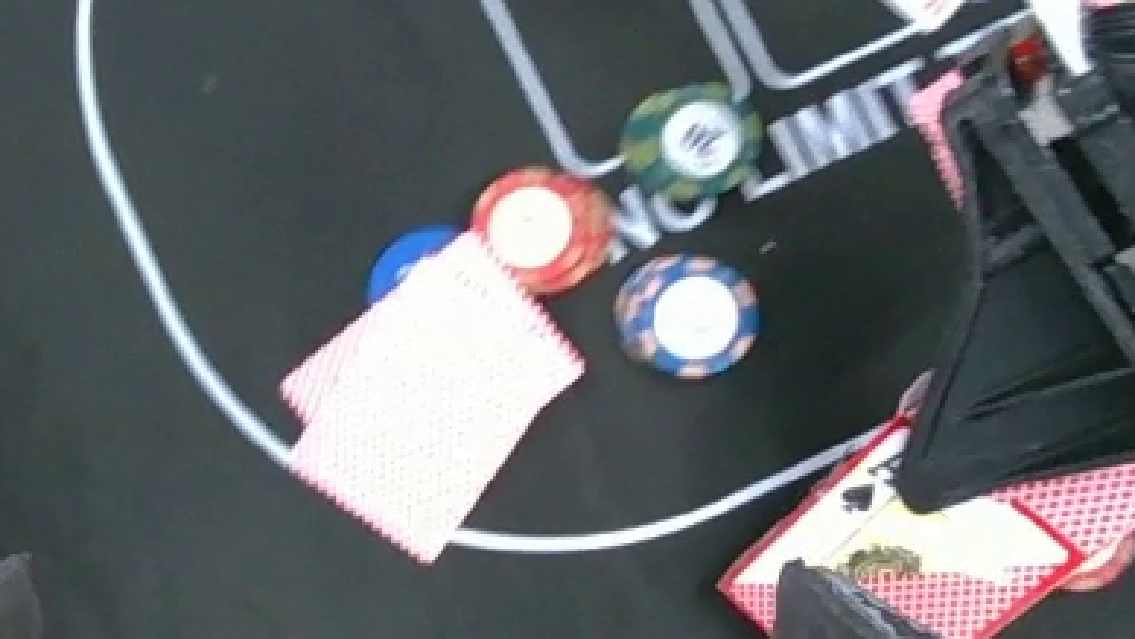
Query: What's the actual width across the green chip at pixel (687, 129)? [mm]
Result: About 47 millimetres across.
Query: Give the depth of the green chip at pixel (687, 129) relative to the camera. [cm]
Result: The depth is 43.6 centimetres.
